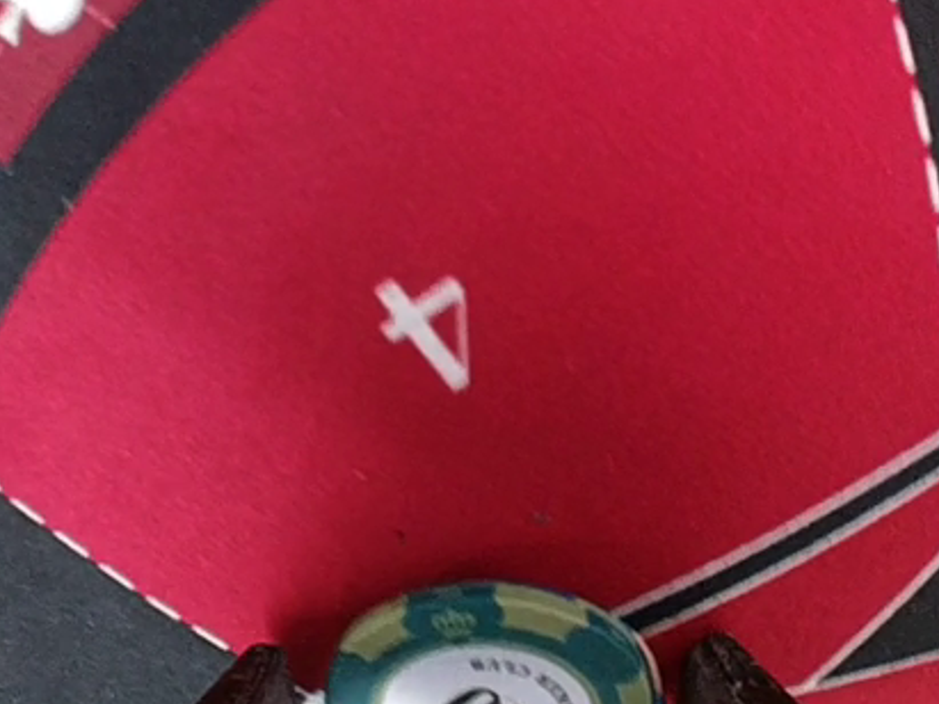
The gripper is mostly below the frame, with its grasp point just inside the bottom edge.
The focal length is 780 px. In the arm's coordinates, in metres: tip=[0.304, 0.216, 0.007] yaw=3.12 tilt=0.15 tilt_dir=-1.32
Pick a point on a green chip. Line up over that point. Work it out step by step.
Green chip: at (478, 696)
Spot straight below the gripper: (490, 678)
Gap right in the picture: about -0.001 m
Gap up in the picture: about 0.006 m (measured in the arm's xy plane; from this camera angle, the point appears below the landing spot)
Picture right, in the arm's axes = (cos(yaw), sin(yaw)) = (cos(3.12), sin(3.12)) = (-1.000, 0.022)
Picture up, in the arm's axes = (-sin(yaw), cos(yaw)) = (-0.022, -1.000)
Move = gap right * picture right + gap up * picture up = -0.001 * (-1.000, 0.022) + 0.006 * (-0.022, -1.000) = (0.001, -0.006) m
Goal = tip + move = (0.304, 0.216) + (0.001, -0.006) = (0.305, 0.210) m
Distance to move = sqrt(0.001^2 + (-0.006)^2) = 0.006 m
Lined up already (within 0.02 m)? 0.006 < 0.02, so yes
